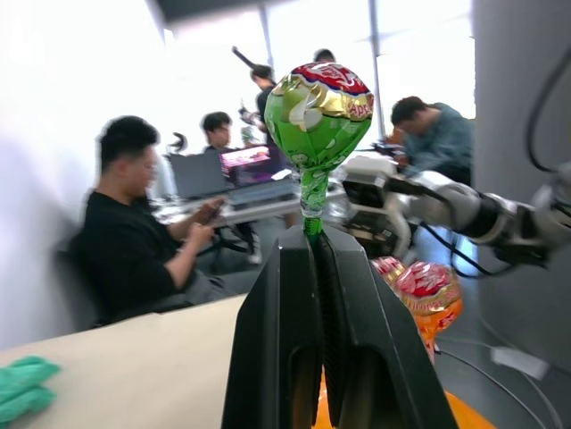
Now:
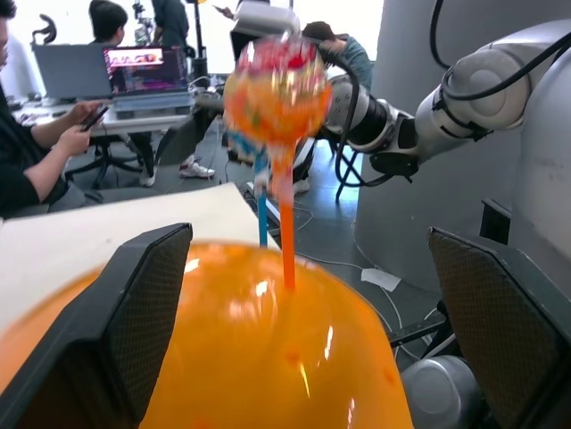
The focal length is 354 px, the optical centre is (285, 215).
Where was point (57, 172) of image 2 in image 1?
[190, 264]
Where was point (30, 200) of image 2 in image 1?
[171, 290]
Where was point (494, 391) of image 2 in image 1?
on the gripper
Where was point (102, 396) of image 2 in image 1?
on the gripper
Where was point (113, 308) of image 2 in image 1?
on the gripper
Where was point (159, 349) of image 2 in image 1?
on the gripper
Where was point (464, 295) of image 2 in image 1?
on the gripper
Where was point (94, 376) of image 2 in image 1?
on the gripper
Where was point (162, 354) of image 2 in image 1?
on the gripper
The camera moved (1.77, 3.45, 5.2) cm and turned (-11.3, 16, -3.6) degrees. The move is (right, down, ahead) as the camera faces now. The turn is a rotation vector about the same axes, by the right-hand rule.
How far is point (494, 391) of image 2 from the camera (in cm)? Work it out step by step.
In image 1: it moves with the camera, so can't triangulate
Depth ~ 7.2 cm
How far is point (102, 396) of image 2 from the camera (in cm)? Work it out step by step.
In image 1: it moves with the camera, so can't triangulate
Depth ~ 6.0 cm
